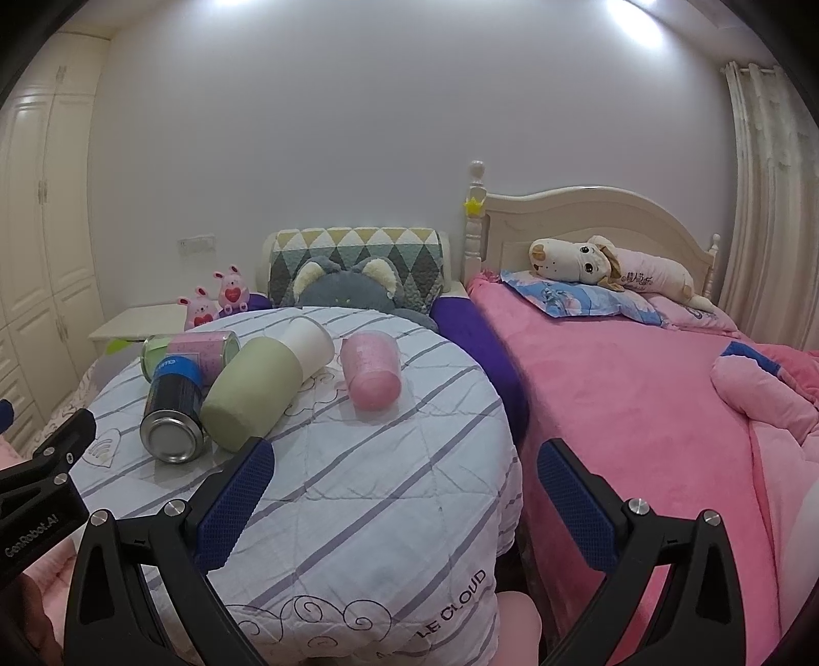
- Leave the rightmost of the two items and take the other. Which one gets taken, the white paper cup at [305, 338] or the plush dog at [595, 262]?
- The white paper cup.
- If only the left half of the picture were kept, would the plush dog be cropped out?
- Yes.
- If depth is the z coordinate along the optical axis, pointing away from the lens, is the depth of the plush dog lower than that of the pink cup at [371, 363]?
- No.
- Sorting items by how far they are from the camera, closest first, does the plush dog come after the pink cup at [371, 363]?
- Yes.
